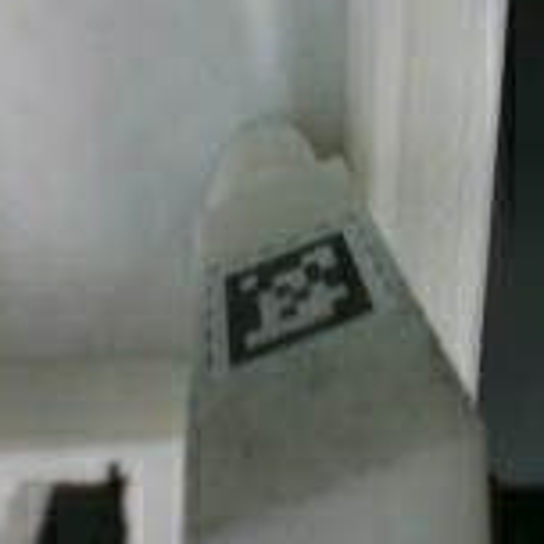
> If I'm looking through this camera, how far away is the spot at x=184, y=302 (mm)?
148 mm
> If I'm looking through this camera, how far away is the spot at x=8, y=223 (mm)?
139 mm
> If I'm looking through this camera, how far away is the spot at x=313, y=442 (mm)?
61 mm
> If I'm looking through this camera, how far away is the spot at x=284, y=484 (mm)?
58 mm
> If I'm looking through this camera, how far away is the spot at x=327, y=41 (mm)?
139 mm
> If I'm looking through this camera, how far away is the spot at x=127, y=180 (mm)?
140 mm
> Distance between the spot at x=127, y=180 and the spot at x=284, y=484 please
[mm]
94 mm
